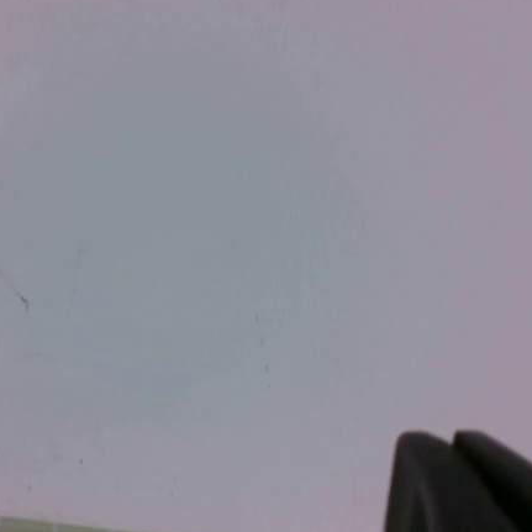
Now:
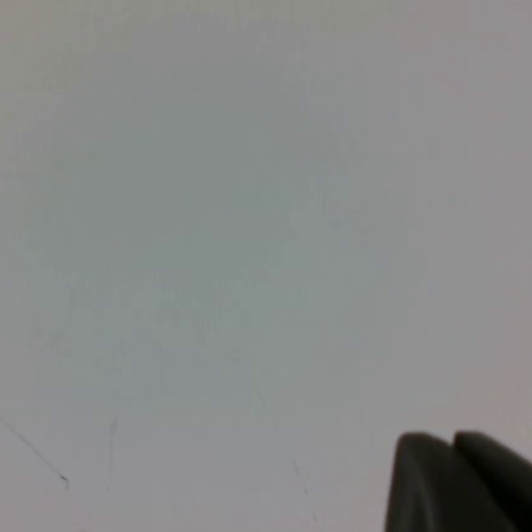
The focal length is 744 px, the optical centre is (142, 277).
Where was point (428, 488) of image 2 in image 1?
on the gripper
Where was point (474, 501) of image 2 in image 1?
on the gripper
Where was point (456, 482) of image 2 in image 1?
on the gripper
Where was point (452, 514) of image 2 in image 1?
on the gripper
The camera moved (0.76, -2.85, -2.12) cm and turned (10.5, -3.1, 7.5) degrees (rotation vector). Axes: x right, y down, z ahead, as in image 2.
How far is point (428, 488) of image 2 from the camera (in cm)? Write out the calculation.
Match in image 1: it moves with the camera, so can't triangulate
Estimated depth ~ 9.4 cm
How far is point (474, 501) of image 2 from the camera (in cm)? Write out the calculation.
Match in image 1: it moves with the camera, so can't triangulate
Estimated depth ~ 9.0 cm
